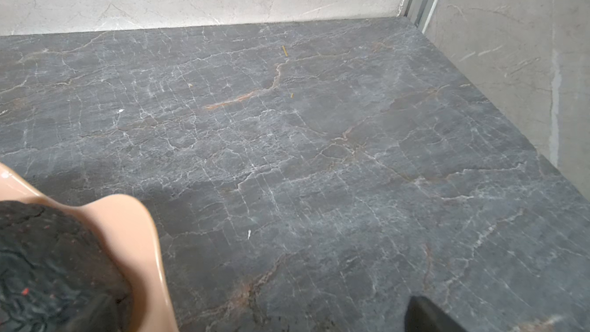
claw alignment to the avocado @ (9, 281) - left by 8.8 centimeters / up by 0.3 centimeters
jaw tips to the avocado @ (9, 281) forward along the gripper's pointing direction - 0.6 centimeters
